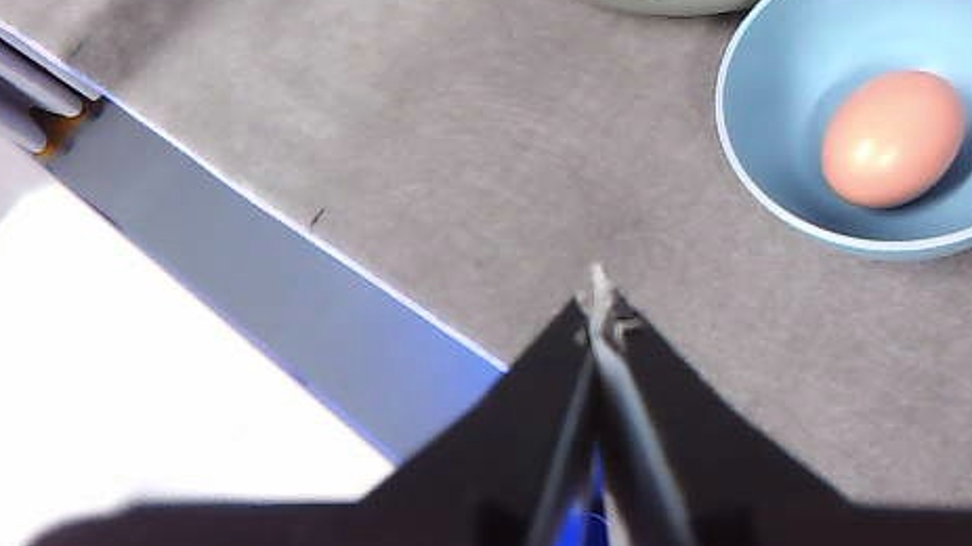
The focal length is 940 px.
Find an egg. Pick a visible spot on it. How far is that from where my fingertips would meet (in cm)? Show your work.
Where the fingertips would meet: pixel (599, 318), depth ≈ 13.4 cm
Egg: pixel (895, 139), depth ≈ 33.2 cm
Ahead = object depth - fingertip depth = 33.2 - 13.4 = 19.8 cm
Right of the fingertips ≈ 10.3 cm
Down from the fingertips ≈ -2.4 cm
Straight-line distance = √(ahead² + right² + down²) = √(19.8² + 10.3² + (-2.4)²) = 22.4 cm
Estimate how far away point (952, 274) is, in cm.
34.2
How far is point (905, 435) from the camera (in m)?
0.322
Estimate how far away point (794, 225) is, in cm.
31.1
